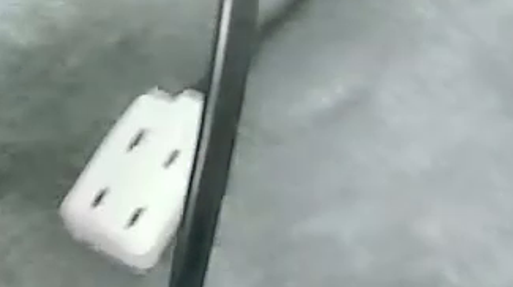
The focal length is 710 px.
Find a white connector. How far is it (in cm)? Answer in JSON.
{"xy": [122, 207], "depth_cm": 20.5}
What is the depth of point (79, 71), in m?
0.24
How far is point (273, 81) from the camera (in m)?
0.24
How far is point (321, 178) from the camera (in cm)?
22.8
